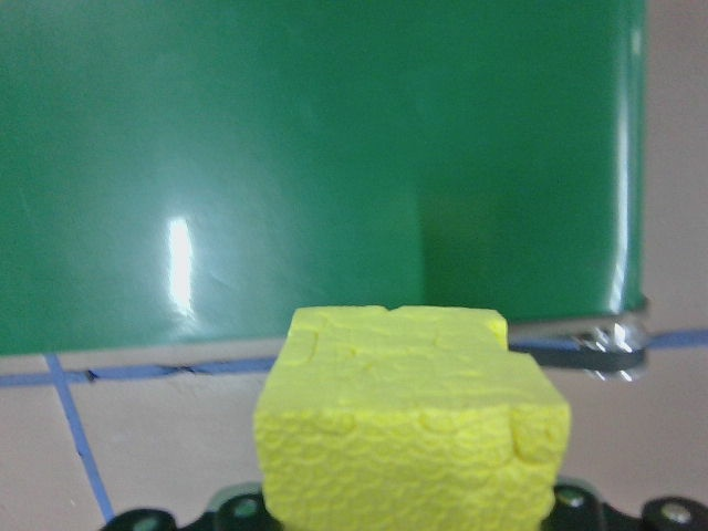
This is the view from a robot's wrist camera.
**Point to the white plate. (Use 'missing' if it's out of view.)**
missing

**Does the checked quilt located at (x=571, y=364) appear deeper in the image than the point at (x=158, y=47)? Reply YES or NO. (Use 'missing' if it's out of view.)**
missing

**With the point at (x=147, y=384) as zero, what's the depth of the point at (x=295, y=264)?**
roughly -12.5cm

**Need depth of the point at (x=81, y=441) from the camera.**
roughly 35.6cm

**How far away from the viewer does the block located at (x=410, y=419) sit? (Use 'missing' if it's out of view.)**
roughly 9.9cm

